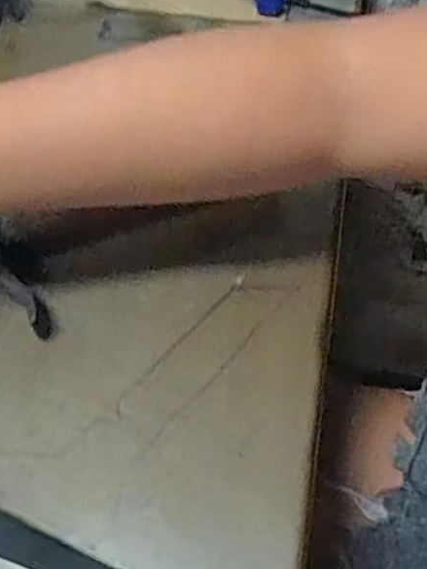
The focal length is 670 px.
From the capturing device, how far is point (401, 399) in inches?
20.21

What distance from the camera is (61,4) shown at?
0.538 m

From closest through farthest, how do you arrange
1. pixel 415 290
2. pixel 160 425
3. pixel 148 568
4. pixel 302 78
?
pixel 302 78
pixel 148 568
pixel 160 425
pixel 415 290

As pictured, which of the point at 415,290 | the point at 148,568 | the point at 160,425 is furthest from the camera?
the point at 415,290

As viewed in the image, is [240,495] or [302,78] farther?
[240,495]

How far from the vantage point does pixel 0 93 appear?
11.26 inches

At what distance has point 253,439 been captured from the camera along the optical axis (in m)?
0.328

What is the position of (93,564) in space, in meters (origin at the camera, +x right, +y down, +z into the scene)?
(-0.051, 0.119, 0.291)

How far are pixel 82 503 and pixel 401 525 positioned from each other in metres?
0.236

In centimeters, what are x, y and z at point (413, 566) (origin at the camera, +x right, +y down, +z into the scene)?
(13.1, 18.4, 43.6)

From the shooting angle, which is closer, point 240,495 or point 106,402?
point 240,495

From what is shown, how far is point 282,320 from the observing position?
361 millimetres

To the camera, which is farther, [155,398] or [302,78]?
[155,398]

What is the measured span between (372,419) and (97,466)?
24.7 cm

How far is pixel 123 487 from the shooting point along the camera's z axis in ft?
1.049

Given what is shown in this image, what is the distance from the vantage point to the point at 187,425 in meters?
0.335

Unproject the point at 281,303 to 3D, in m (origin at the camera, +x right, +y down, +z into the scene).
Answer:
(0.038, 0.011, 0.366)

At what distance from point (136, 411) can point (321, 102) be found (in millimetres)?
177

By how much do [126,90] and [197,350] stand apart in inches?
5.60

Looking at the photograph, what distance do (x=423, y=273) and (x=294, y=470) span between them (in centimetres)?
58.6

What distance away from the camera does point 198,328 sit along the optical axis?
365mm

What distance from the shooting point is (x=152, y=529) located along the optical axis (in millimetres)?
307

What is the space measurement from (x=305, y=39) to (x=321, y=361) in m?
0.159
